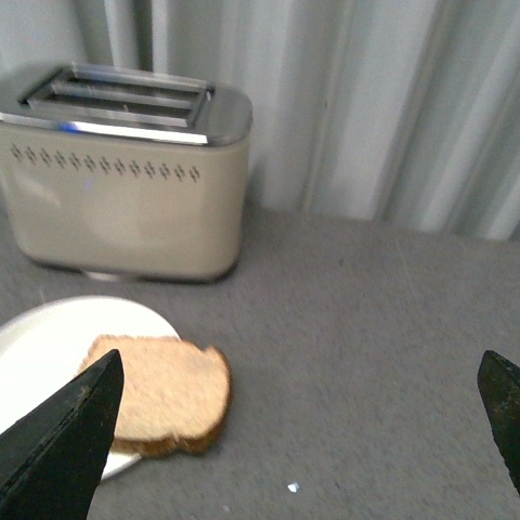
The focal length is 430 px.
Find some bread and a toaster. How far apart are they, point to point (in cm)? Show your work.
Bread: pixel (176, 394), depth ≈ 34.8 cm
Toaster: pixel (120, 163), depth ≈ 38.2 cm
Gap in the image plane ≈ 20.3 cm
Depth gap = 38.2 − 34.8 = 3.4 cm
Straight-line distance = √(gap in the image plane² + depth gap²) = √(20.3² + 3.4²) = 20.6 cm
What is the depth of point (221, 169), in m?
0.397
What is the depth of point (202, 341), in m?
0.432
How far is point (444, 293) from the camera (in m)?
0.535
